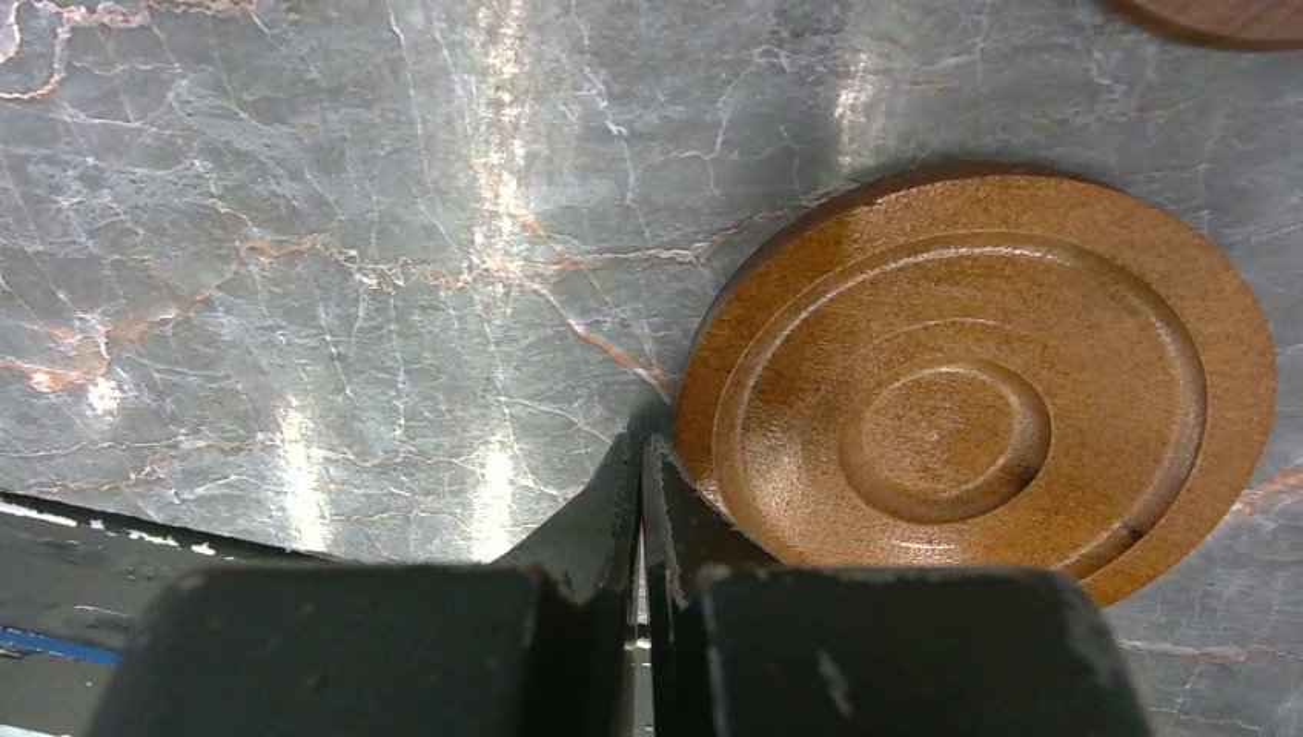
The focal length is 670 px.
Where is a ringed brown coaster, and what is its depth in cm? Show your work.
Pixel: (979, 390)
Endpoints: (697, 338), (1273, 412)
Size in pixels = √((1273 − 697)² + (412 − 338)²) = 581 px
Real size ≈ 10.6 cm
Distance = focal length × real size ÷ size in pixels = 670 × 10.6 ÷ 581 = 12.2 cm
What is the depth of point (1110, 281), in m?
0.115
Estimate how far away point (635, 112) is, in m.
0.118
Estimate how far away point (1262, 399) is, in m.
0.119
